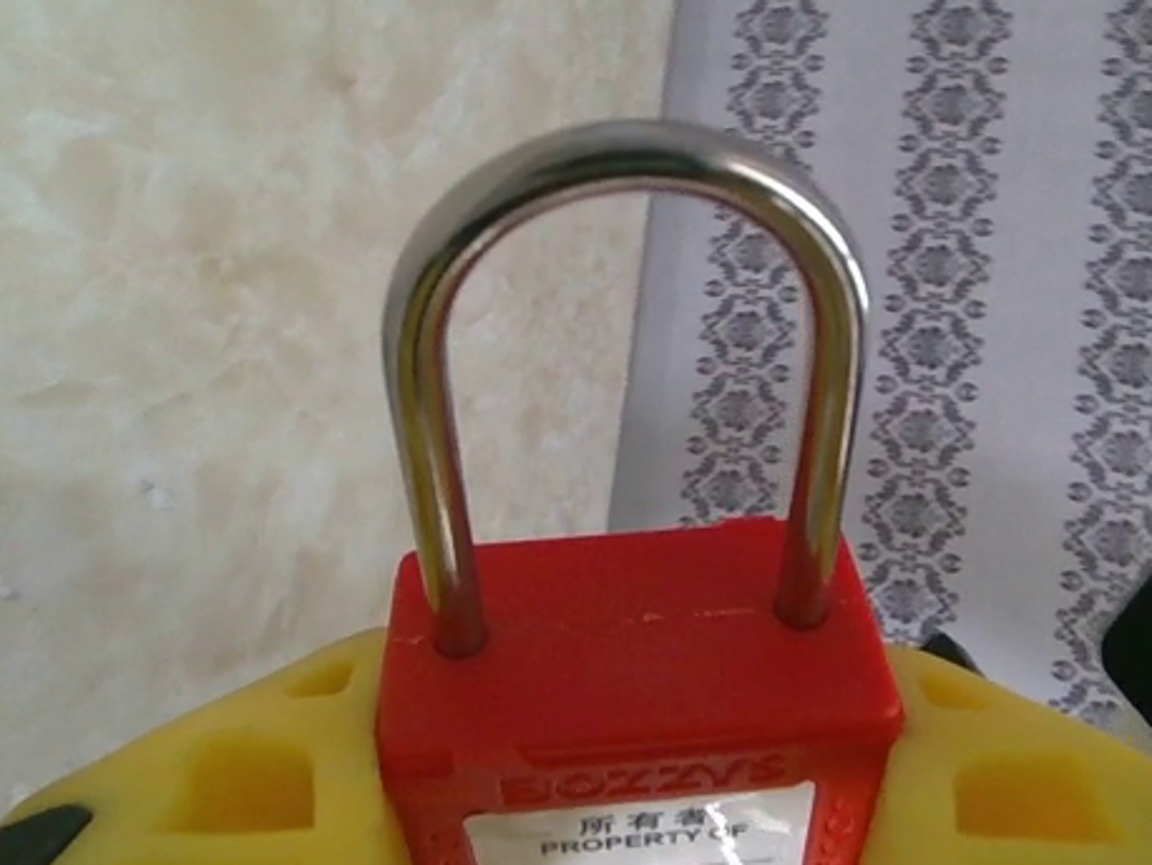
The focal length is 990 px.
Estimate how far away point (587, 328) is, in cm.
61.0
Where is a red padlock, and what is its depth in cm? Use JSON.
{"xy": [647, 760], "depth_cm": 7.1}
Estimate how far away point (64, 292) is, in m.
0.239
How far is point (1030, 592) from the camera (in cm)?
67.0
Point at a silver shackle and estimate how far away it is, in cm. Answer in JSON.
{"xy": [620, 157], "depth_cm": 5.9}
